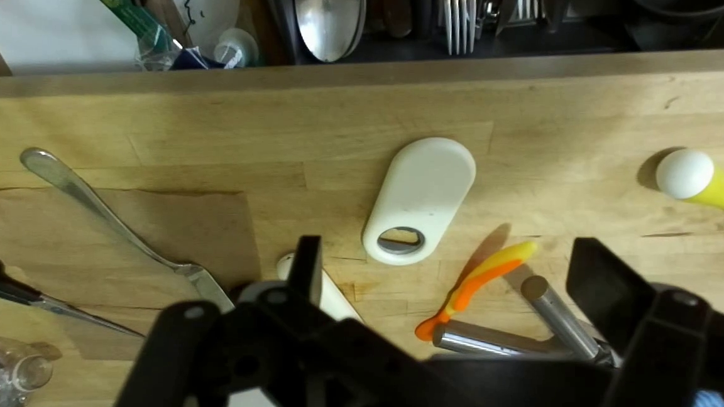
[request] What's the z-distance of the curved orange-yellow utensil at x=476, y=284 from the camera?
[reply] Approx. 32.0 centimetres.
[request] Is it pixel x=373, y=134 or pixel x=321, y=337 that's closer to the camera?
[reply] Pixel x=321, y=337.
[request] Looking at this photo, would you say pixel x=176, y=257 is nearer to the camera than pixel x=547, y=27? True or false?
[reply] True.
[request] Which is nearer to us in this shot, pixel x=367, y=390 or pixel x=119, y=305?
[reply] Pixel x=367, y=390.
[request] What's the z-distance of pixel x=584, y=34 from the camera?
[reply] Approx. 38.1 centimetres.
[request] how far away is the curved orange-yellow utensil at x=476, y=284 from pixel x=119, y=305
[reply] Approx. 26.8 centimetres.
